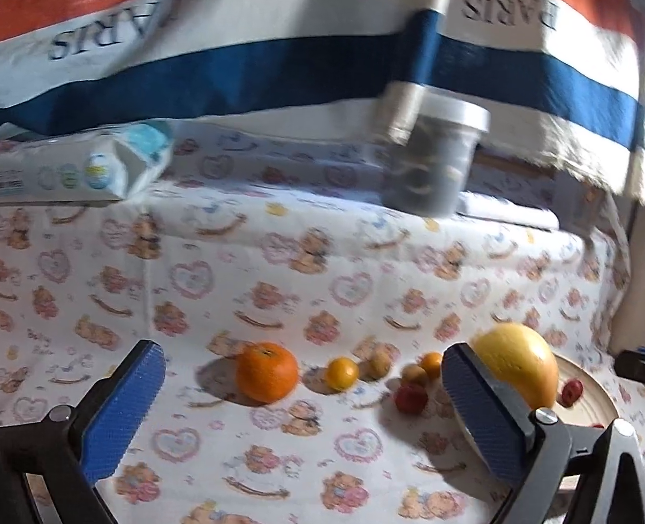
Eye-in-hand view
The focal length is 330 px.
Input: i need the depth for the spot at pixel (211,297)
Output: ~25.6 cm.
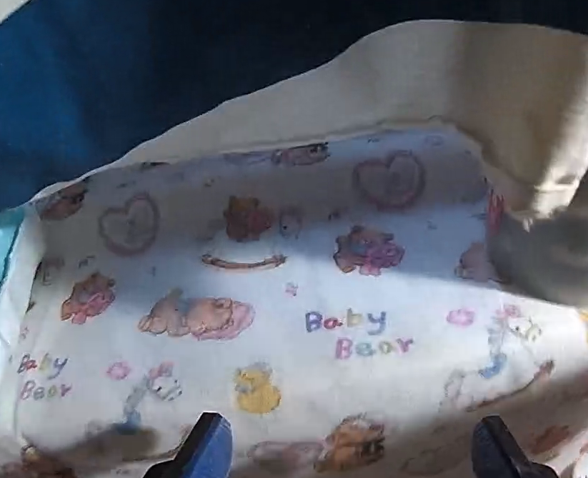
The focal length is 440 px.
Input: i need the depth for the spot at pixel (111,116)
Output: ~12.2 cm.
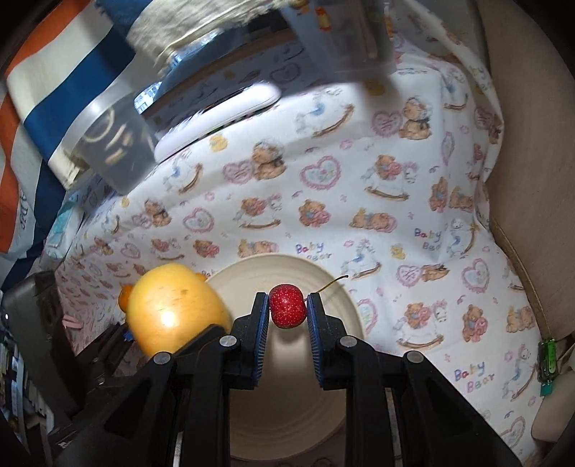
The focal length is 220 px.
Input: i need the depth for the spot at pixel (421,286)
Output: ~17.3 cm.
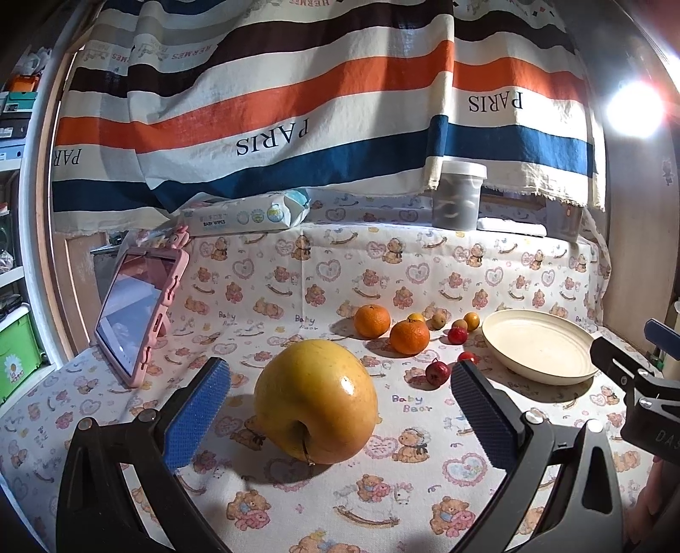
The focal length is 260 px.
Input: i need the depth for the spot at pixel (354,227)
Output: ~37.2 cm.
